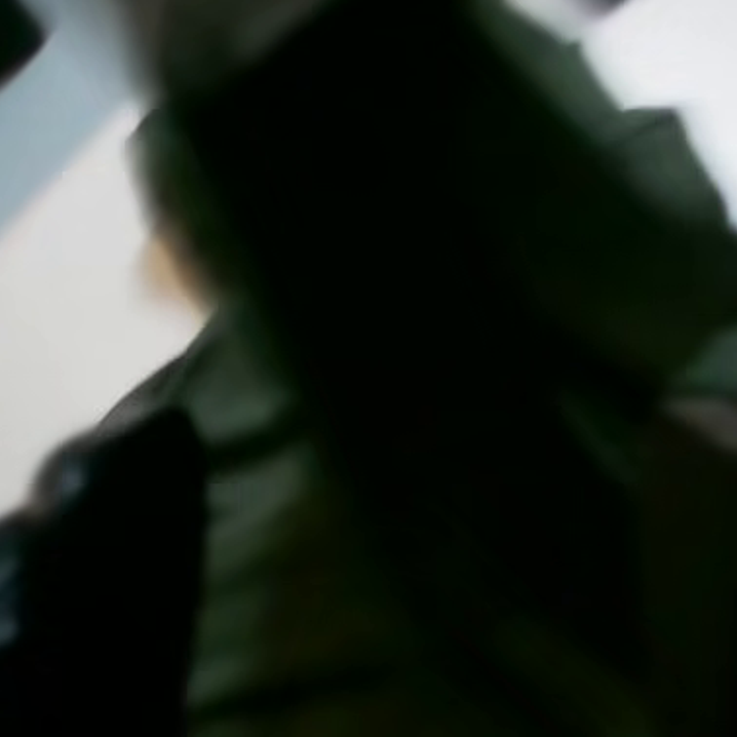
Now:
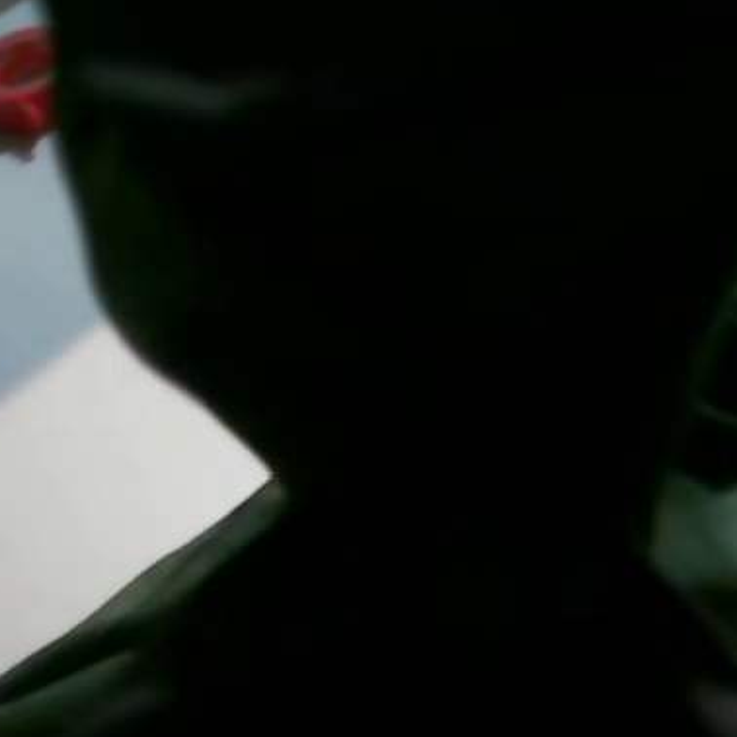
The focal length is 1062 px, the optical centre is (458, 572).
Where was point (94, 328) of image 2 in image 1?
out of view
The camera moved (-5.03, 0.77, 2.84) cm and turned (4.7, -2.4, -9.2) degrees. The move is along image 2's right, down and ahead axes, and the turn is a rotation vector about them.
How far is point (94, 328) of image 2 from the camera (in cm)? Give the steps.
In image 1: out of view, so can't triangulate
Estimated depth ≈ 31.9 cm
